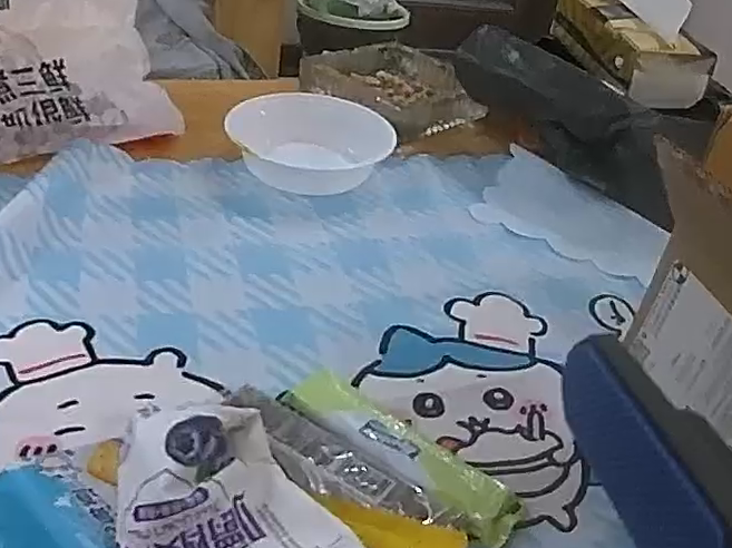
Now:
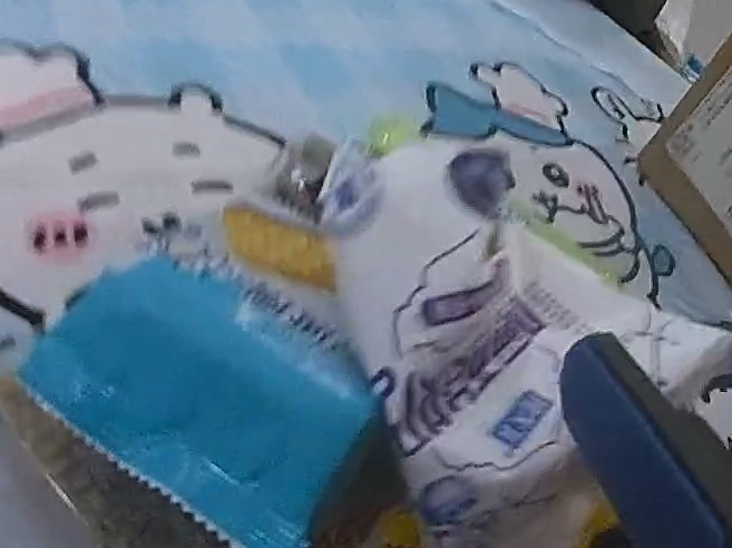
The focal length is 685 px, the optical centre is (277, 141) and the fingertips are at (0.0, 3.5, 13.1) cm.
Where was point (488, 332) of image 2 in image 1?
[198, 532]
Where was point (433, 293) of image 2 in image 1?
[140, 502]
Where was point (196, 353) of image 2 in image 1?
[33, 519]
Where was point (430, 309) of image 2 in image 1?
[137, 511]
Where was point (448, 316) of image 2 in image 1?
[145, 517]
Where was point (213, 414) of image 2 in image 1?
out of view
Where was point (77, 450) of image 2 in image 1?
out of view
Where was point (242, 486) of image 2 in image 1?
out of view
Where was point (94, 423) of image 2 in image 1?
out of view
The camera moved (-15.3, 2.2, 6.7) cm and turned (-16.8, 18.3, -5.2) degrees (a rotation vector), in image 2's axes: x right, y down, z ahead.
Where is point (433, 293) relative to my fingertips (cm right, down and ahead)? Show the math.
In image 1: (140, 502)
Lens distortion: noticeable, but triangulation still works here
Corrected for the turn = (140, 502) rotated by (16.8, -18.3, 5.2) degrees = (-109, 277)
Parallax in x = -109 − 433 = -542 px
Pixels from centre = -109 − 277 = -386 px
Depth = (focal length × move right − pixels from centre × move ahead) / parallax = (685 × (-15.3) − (-386) × 6.7) / (-542) = (-10480.5 − (-2586.2)) / (-542) = -7894.3 / (-542) = 14.6 cm
Right of the camera ≈ 3.5 cm
Down from the camera ≈ 3.4 cm
From the fingertips = (right, down, depth) − fingertips = (3.5, 3.4, 14.6) − (0.0, 3.5, 13.1) = (3.5, -0.1, 1.5) cm
Would closing now pinch that exact spot? maybe
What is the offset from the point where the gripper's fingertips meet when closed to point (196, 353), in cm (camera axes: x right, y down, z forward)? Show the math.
In image 1: (33, 519)
Lens distortion: too large to triangulate
Depth by eye ≈ 13.9 cm
Right of the camera ≈ -1.7 cm
Down from the camera ≈ 4.5 cm
From the fingertips = (right, down, depth) − fingertips = (-1.7, 4.5, 13.9) − (0.0, 3.5, 13.1) = (-1.7, 1.0, 0.8) cm
Would closing now pinch that exact spot? maybe
